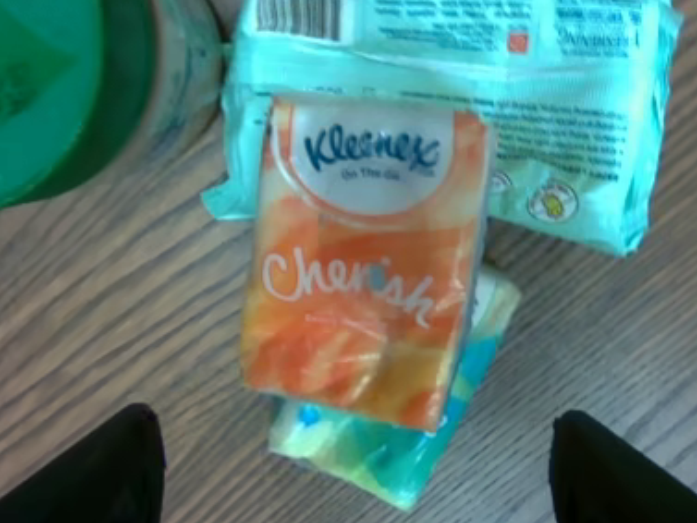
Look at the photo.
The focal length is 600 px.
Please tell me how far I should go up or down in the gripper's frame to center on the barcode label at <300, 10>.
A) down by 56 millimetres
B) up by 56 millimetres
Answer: B
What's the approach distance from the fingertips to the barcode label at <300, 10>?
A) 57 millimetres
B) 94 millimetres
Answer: B
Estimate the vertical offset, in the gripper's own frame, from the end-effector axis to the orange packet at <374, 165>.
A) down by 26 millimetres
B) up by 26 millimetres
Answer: B
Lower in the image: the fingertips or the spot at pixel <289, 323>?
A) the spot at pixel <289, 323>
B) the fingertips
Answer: B
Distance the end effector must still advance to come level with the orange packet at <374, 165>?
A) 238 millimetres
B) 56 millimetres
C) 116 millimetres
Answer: B
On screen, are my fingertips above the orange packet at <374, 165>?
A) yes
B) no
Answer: B
